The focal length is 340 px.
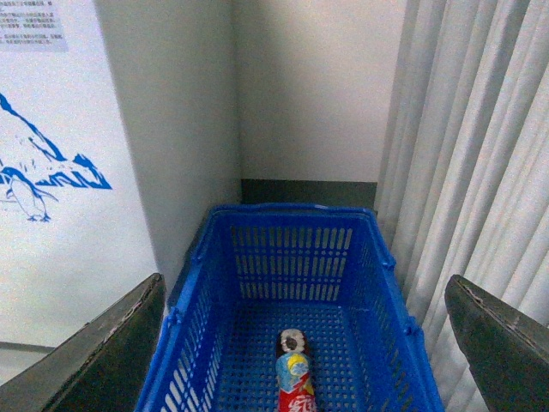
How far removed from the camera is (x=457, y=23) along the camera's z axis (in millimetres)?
489

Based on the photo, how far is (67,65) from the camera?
307mm

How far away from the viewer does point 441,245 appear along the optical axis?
552mm

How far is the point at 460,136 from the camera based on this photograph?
0.464m

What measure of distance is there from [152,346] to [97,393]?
23mm

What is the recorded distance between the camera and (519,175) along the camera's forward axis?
368 millimetres

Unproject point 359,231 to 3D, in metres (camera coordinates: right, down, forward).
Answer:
(0.161, 0.040, 0.646)

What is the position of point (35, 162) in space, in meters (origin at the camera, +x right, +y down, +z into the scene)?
(-0.258, -0.051, 0.364)

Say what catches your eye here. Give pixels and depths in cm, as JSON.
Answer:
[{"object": "curtain", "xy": [480, 154], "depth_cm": 42.9}, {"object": "drink", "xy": [294, 378], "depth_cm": 58.0}]

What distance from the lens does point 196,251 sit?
1.778 ft

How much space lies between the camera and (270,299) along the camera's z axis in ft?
2.567

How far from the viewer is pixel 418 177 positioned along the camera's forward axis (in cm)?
65.5

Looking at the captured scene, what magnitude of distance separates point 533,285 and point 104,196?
0.469 metres

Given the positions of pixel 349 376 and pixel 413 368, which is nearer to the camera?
pixel 413 368

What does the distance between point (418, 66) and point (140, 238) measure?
565 millimetres

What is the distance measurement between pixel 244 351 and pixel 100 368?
66.6 centimetres

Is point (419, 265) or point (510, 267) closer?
point (510, 267)

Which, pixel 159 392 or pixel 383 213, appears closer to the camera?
pixel 159 392
